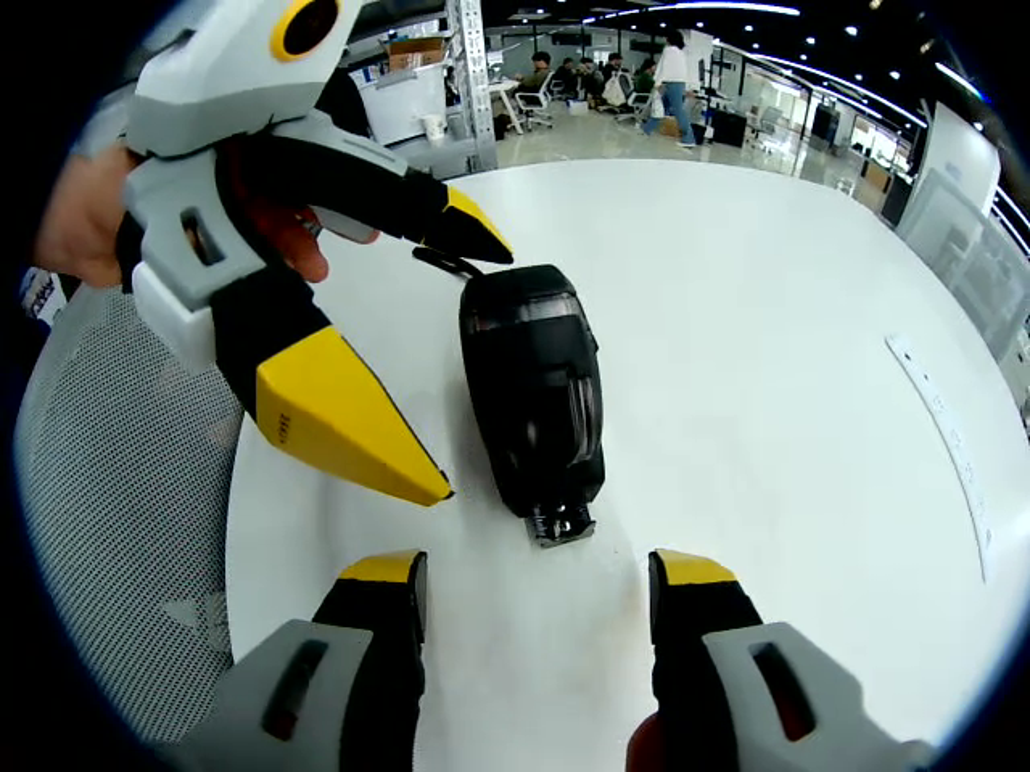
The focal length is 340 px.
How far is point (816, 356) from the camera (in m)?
0.188
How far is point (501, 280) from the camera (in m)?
0.121
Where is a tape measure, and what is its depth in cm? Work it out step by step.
Location: (531, 394)
Opposite edges: (477, 418), (600, 394)
Size in pixels = √((600 − 477)² + (418 − 394)²) = 125 px
Actual size ≈ 4.4 cm
Distance = focal length × actual size / size in pixels = 340 × 4.4 / 125 = 12.0 cm
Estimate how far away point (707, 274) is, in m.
0.244
